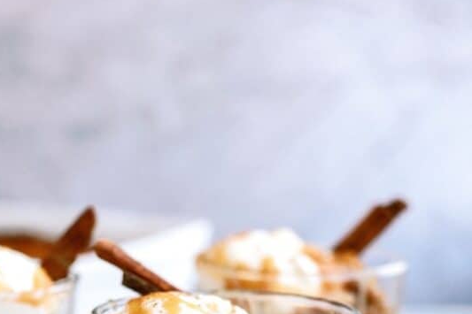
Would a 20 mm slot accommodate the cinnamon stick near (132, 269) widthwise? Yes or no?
yes

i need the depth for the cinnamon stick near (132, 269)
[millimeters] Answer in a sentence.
The camera is 565 mm from the cinnamon stick near (132, 269).

